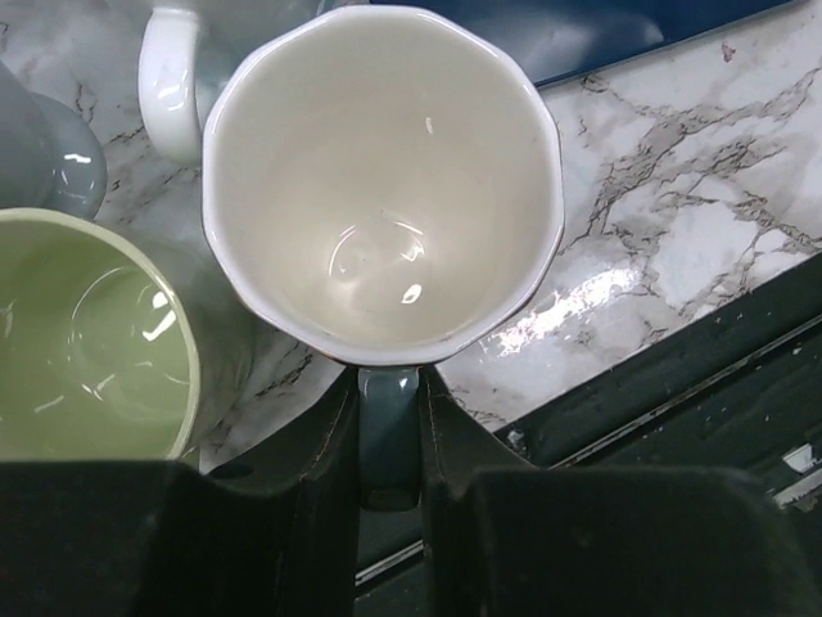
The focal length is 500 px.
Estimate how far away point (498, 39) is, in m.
0.222
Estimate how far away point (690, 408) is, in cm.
24.8
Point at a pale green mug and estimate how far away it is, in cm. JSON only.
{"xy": [126, 334], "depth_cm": 21.6}
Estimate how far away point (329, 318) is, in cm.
13.2
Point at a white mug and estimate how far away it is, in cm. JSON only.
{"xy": [383, 174], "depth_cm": 14.0}
